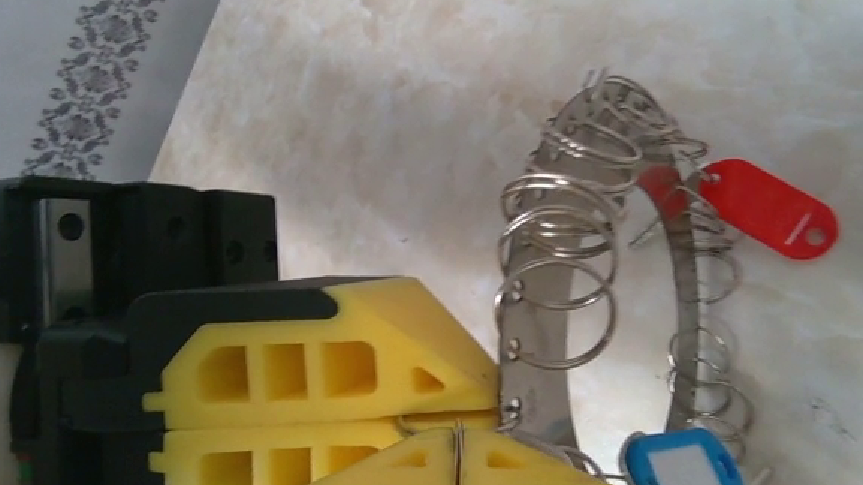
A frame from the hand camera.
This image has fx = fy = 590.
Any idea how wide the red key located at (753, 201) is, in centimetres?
about 2.2 cm

